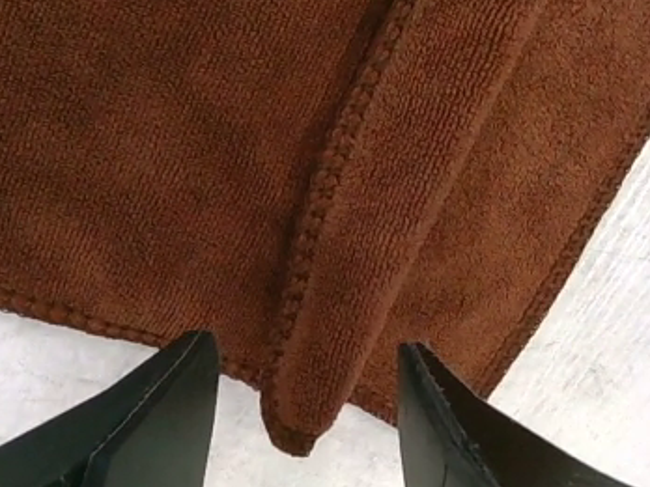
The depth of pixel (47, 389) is 17.9 cm.
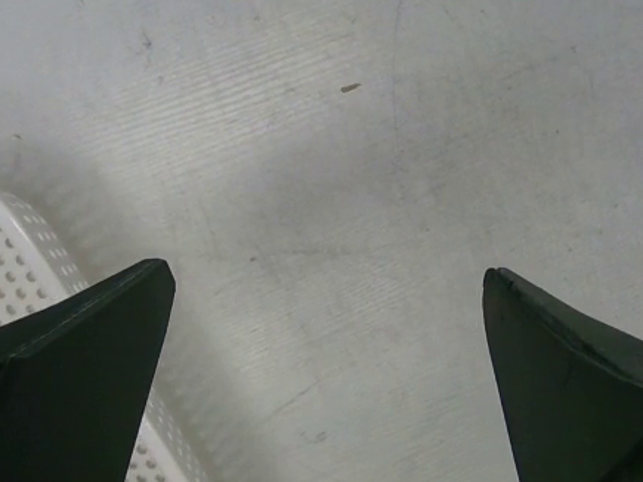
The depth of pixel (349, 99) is 35.7 cm.
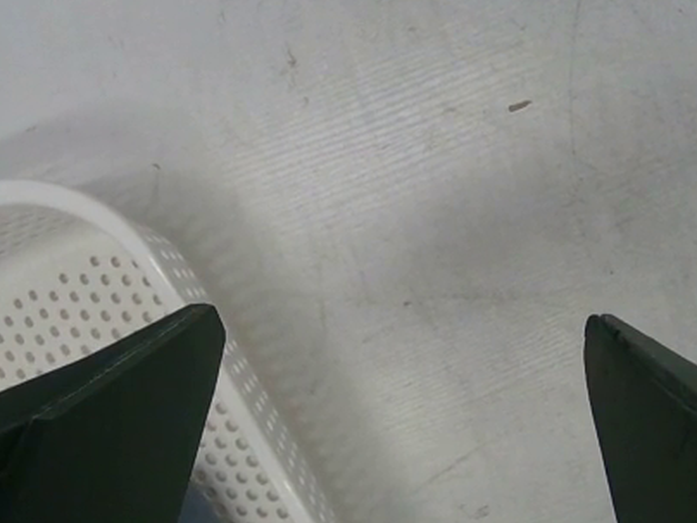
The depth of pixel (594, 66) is 34.3 cm.
